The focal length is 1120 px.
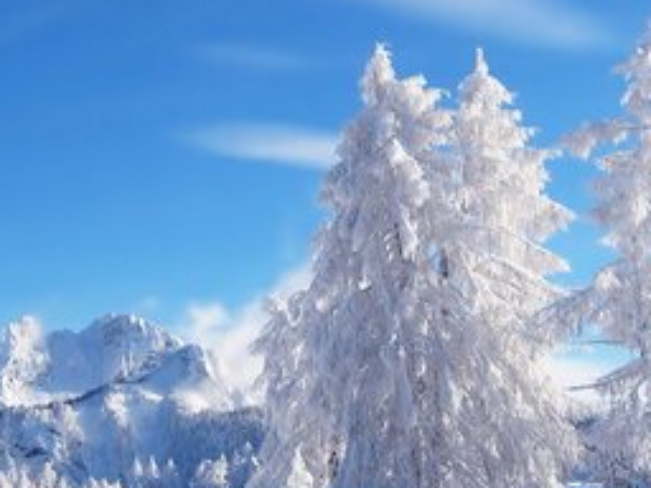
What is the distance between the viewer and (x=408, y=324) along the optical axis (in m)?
25.4

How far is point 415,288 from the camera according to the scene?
25.6 metres

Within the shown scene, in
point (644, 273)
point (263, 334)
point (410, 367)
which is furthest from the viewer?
point (263, 334)

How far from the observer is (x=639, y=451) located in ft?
69.7

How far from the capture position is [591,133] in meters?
23.0

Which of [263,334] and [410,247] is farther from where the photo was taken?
[263,334]

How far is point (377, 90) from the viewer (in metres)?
26.9

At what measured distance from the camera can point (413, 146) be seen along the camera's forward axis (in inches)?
1044

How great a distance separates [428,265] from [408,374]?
261 cm

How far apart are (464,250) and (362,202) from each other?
2.75 meters

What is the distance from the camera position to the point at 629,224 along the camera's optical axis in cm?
2202

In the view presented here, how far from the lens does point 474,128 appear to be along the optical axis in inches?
1110

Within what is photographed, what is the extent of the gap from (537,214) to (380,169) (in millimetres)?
5111

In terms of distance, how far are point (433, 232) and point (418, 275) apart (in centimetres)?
111

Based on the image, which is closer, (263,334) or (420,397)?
(420,397)

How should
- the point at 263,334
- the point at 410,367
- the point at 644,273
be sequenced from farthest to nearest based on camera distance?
the point at 263,334 → the point at 410,367 → the point at 644,273

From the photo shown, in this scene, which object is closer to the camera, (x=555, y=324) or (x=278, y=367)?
(x=555, y=324)

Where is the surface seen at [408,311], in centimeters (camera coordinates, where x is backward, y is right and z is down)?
(-2525, 187, 151)

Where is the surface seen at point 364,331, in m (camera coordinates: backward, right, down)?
(-25.78, 0.92, 2.01)

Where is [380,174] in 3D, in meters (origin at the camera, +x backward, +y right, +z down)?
(-25.67, 1.27, -1.61)

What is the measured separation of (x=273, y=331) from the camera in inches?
1189

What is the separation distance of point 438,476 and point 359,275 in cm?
490

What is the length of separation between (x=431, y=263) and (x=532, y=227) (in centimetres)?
406
